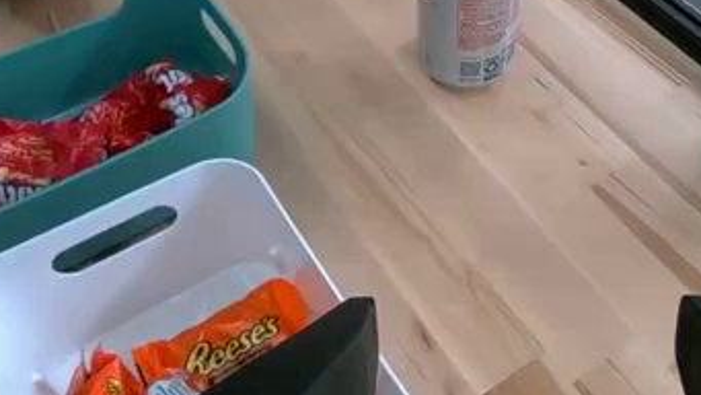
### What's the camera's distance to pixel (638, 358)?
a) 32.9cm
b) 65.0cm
a

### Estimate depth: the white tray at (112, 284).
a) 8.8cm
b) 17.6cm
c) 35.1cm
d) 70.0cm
c

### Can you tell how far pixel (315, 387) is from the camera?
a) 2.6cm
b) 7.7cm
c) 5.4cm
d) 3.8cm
b

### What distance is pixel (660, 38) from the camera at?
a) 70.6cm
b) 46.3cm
b

